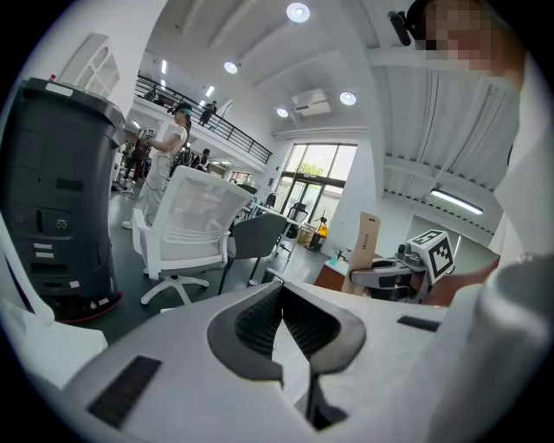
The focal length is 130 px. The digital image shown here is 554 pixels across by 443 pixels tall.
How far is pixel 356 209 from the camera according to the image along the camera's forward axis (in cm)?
371.3

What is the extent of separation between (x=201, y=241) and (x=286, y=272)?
1.635 metres

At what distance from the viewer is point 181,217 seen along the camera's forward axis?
1.674ft

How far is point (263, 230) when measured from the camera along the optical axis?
35.32 inches

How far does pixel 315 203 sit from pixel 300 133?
10.500ft

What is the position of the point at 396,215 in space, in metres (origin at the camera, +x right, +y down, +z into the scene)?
(3.334, -0.101, 2.997)

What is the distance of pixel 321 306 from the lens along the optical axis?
0.061 meters

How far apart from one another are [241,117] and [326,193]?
4.784 meters

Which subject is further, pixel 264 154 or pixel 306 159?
pixel 264 154

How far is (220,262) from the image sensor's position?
2.477ft

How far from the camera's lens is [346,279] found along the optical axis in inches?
8.52

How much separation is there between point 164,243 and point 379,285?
0.757 metres

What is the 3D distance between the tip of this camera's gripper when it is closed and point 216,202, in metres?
0.598

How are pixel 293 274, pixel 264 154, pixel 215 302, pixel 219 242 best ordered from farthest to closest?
pixel 264 154 > pixel 293 274 > pixel 219 242 > pixel 215 302

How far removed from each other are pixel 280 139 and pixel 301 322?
740.2 cm

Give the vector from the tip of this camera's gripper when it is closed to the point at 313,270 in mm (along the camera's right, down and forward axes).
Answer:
(702, 1009, 2411)

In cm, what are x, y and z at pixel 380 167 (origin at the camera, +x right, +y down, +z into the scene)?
(192.6, -97.5, 202.7)

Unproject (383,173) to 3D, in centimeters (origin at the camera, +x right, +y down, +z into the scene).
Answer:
(217.6, -93.9, 221.0)

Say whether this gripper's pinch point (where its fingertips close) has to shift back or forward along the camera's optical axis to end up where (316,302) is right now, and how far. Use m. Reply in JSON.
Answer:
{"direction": "back", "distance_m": 0.043}

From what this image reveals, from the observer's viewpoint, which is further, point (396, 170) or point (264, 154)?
point (264, 154)

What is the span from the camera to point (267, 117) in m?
5.313

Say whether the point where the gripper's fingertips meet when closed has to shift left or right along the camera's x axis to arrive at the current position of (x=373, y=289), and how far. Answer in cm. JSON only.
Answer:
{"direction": "right", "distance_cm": 17.7}

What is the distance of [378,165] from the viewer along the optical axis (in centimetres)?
200.4

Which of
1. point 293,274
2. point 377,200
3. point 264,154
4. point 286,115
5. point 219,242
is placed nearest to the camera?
point 219,242

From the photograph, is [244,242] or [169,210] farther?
[244,242]

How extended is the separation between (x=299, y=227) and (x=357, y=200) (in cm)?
261.9

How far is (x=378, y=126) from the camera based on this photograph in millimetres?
1196
